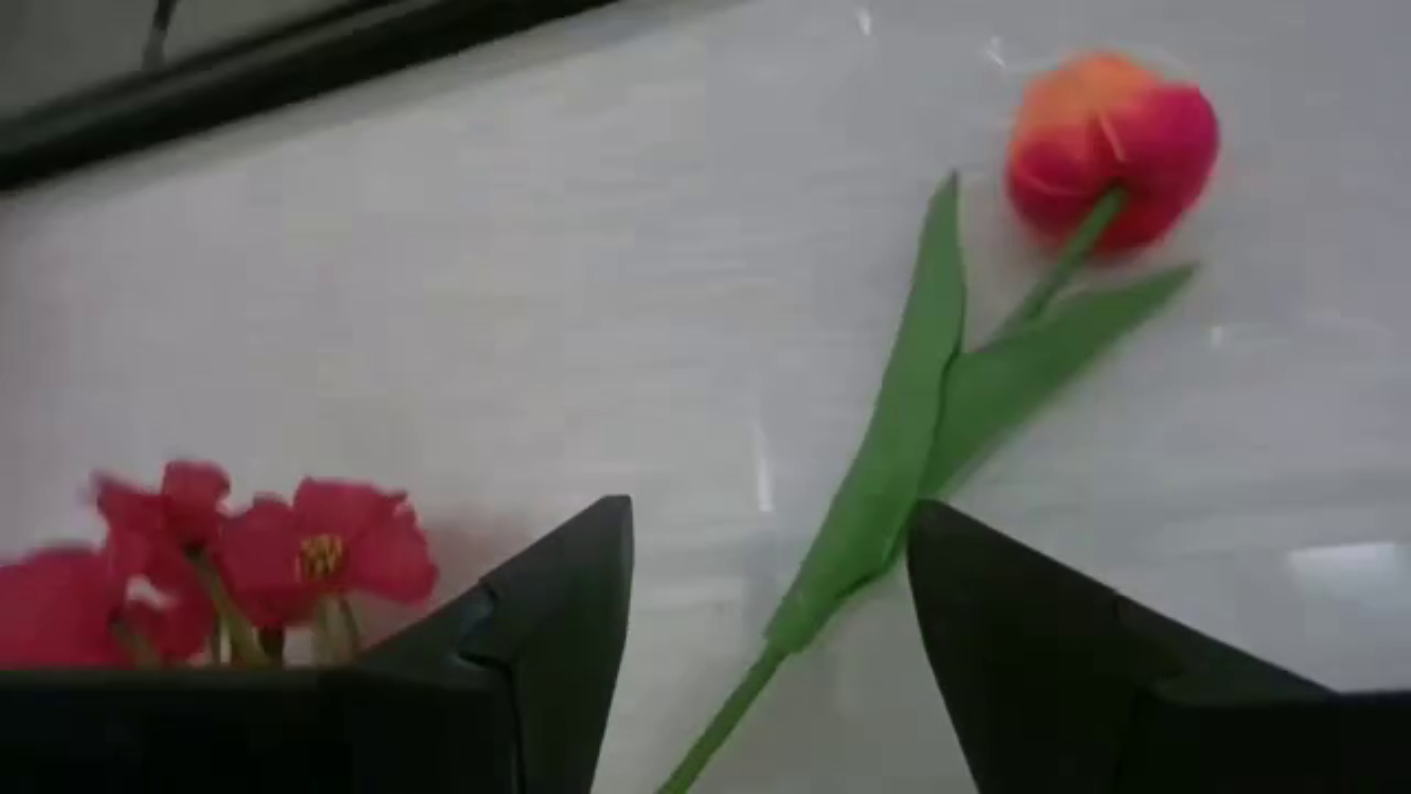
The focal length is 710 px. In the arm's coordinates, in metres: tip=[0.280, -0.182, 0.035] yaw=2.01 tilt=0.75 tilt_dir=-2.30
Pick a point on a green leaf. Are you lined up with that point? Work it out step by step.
Green leaf: pixel (874, 497)
Spot straight below the gripper: (815, 542)
Error right in the picture ≈ 0.011 m
Error up in the picture ≈ 0.008 m
Picture right, in the arm's axes = (cos(yaw), sin(yaw)) = (cos(2.01), sin(2.01)) = (-0.425, 0.905)
Picture up, in the arm's axes = (-sin(yaw), cos(yaw)) = (-0.905, -0.425)
Move = error right × picture right + error up × picture up = 0.011 × (-0.425, 0.905) + 0.008 × (-0.905, -0.425) = (-0.012, 0.007) m
Goal = tip + move = (0.280, -0.182) + (-0.012, 0.007) = (0.268, -0.175) m
Distance to move = √((-0.012)² + 0.007²) = 0.014 m
Lined up (within 0.02 m)? 0.014 < 0.02, so yes
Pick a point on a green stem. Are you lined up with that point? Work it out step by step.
Green stem: pixel (1099, 219)
Spot straight below the gripper: (815, 542)
Error right in the picture ≈ 0.056 m
Error up in the picture ≈ 0.056 m
Picture right, in the arm's axes = (cos(yaw), sin(yaw)) = (cos(2.01), sin(2.01)) = (-0.425, 0.905)
Picture up, in the arm's axes = (-sin(yaw), cos(yaw)) = (-0.905, -0.425)
Move = error right × picture right + error up × picture up = 0.056 × (-0.425, 0.905) + 0.056 × (-0.905, -0.425) = (-0.074, 0.027) m
Goal = tip + move = (0.280, -0.182) + (-0.074, 0.027) = (0.206, -0.155) m
Distance to move = √((-0.074)² + 0.027²) = 0.079 m
Lined up (within 0.02 m)? 0.079 ≥ 0.02, so no
